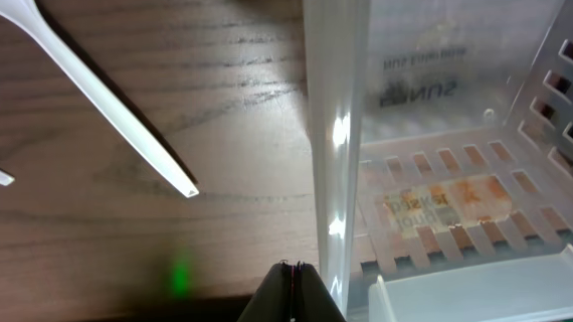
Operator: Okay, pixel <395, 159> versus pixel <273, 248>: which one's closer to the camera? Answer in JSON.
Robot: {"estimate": "pixel <395, 159>"}
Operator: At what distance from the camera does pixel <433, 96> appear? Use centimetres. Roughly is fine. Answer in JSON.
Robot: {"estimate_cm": 15}
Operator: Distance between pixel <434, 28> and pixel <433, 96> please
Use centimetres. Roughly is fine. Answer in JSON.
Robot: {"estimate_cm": 3}
